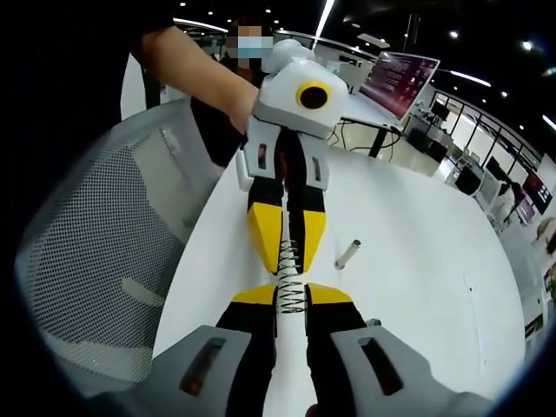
Where along the depth axis is pixel (131, 230), counting from the camera? 16.7 centimetres.
Can you estimate how far pixel (253, 253) is from pixel (274, 157)? 14.7 centimetres.
distance camera pixel (340, 183) 41.0 centimetres.
What is the depth value of pixel (319, 168)? 15.8 centimetres.
